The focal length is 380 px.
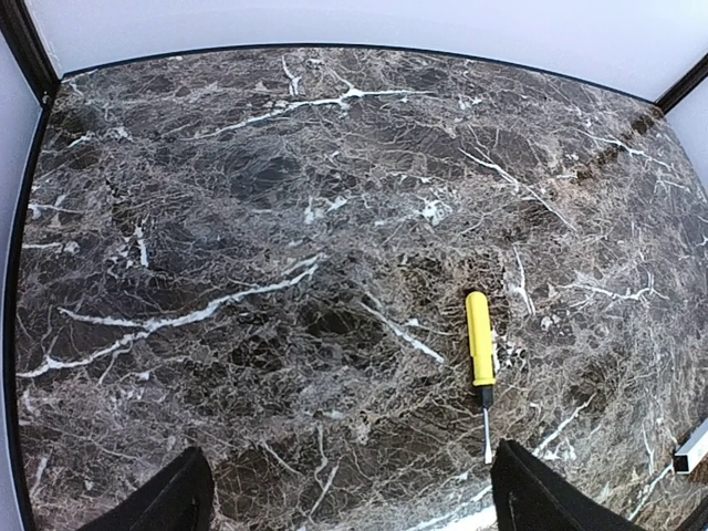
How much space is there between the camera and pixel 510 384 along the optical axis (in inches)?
12.16

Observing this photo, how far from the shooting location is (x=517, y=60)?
0.507 metres

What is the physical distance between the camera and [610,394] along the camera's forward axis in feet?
1.063

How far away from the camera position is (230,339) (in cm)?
28.0

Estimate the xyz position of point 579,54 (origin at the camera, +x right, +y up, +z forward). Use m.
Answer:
(0.403, 0.366, 0.496)

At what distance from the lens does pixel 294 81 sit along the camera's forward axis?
0.385 m

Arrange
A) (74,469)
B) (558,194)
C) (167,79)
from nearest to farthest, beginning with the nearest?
(74,469) → (167,79) → (558,194)

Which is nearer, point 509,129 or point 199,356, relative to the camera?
point 199,356

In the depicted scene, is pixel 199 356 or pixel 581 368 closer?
pixel 199 356

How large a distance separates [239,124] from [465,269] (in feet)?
0.854

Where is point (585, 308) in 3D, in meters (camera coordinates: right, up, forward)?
(0.261, -0.044, 0.354)

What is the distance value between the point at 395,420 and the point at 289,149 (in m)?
0.261

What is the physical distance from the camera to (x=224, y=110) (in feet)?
1.164

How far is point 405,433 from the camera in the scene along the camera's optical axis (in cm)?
27.8

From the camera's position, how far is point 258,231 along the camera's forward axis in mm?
315

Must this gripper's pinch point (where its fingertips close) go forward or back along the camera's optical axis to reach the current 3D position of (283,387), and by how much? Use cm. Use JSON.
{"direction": "forward", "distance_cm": 18.3}

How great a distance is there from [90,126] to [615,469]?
0.670 m

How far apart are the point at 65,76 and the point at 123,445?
1.458 feet

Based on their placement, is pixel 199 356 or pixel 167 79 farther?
pixel 167 79

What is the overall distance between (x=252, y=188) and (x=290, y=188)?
0.034 m

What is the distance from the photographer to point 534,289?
349mm

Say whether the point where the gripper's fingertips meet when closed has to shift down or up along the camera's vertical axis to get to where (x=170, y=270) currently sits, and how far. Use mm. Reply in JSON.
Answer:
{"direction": "up", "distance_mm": 52}

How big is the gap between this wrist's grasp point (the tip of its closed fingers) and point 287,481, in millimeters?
195

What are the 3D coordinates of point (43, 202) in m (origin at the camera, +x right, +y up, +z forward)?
(-0.292, 0.062, 0.284)

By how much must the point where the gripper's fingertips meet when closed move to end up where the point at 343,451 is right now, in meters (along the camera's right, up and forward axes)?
(-0.004, -0.086, 0.173)

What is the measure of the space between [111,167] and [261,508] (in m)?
0.327

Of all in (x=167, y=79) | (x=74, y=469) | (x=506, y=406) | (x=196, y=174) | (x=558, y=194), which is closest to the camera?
(x=74, y=469)
